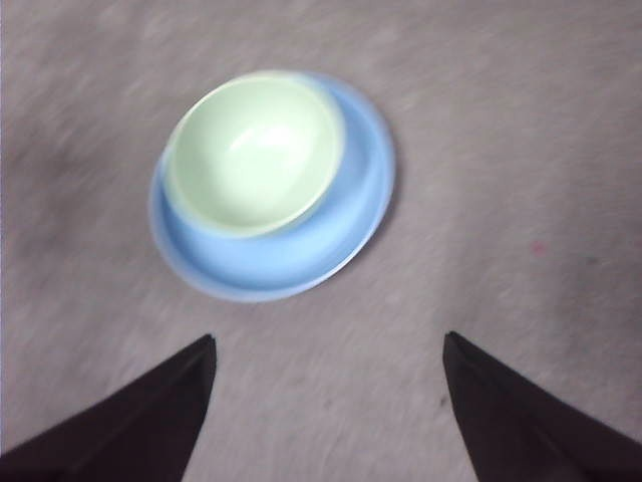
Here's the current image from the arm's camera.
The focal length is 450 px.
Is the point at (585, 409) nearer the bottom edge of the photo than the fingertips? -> Yes.
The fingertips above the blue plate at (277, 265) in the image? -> No.
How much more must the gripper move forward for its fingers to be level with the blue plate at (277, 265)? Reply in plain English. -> 230 millimetres in the pointing direction.
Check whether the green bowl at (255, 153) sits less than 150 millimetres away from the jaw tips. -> No
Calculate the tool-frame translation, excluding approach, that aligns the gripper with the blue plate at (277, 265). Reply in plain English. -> Move the gripper 42 millimetres left and 80 millimetres down.
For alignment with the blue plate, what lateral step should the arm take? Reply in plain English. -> 42 millimetres left.
